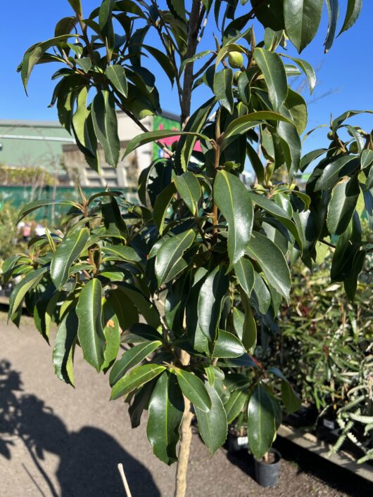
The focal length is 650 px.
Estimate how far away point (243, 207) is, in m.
1.021
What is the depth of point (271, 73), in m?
1.080
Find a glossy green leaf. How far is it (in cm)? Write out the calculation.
Pixel: (234, 212)
Edge pixels: (227, 172), (241, 256)
Apparent size = √((241 − 227)² + (256 − 172)²) = 85 px
True size ≈ 13.4 cm
Depth = focal length × true size / apparent size = 650 × 13.4 / 85 = 102.5 cm
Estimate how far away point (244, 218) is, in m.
1.015
